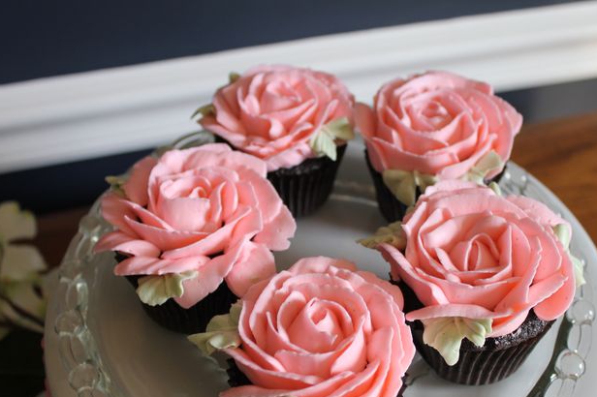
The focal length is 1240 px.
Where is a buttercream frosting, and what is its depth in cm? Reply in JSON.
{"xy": [197, 221], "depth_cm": 54.0}
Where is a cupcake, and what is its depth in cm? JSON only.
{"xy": [314, 362], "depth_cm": 48.7}
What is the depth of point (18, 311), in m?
0.713
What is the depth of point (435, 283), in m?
0.511
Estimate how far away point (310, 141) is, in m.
0.593
